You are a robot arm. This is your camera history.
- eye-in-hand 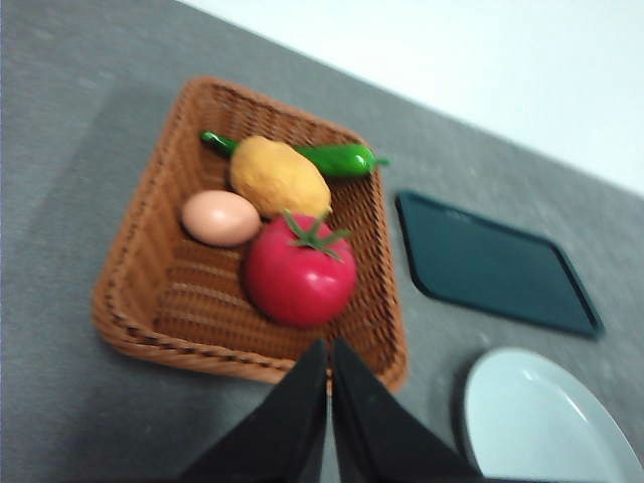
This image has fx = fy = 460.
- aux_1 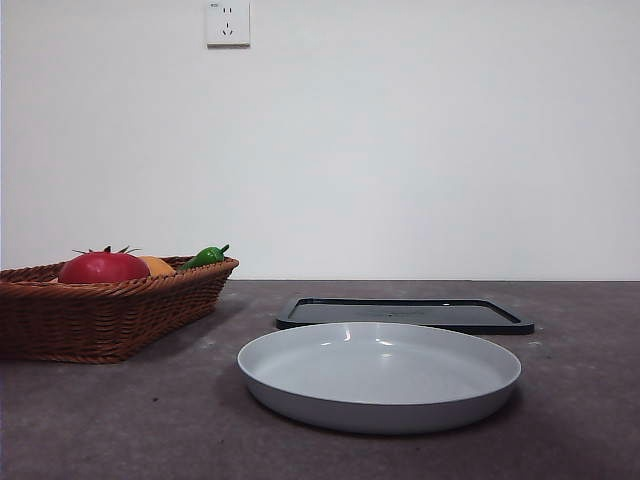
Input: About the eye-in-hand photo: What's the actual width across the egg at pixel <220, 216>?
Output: about 6.0 centimetres
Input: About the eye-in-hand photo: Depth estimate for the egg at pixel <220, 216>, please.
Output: about 34.3 centimetres
